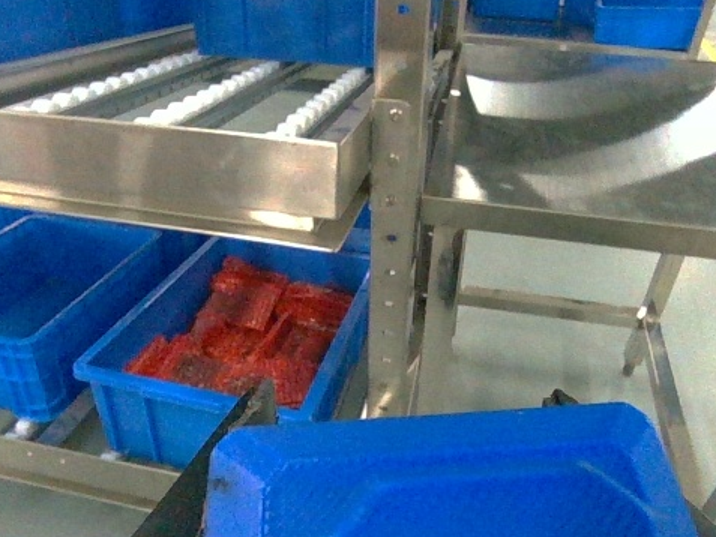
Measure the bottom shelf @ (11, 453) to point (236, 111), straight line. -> My estimate is 24.8 inches.
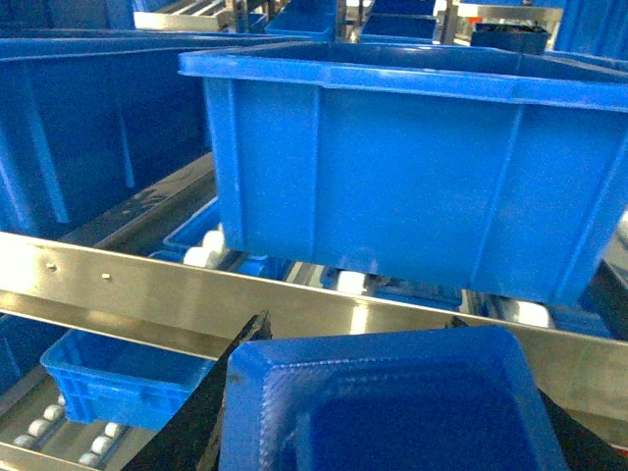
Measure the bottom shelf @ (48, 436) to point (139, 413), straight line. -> My estimate is 8.0 inches.
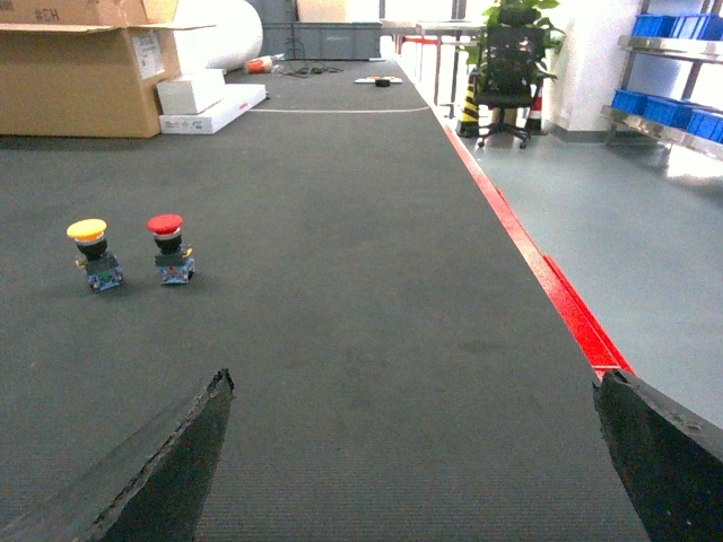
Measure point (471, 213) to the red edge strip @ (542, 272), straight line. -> My estimate is 7.9 inches.
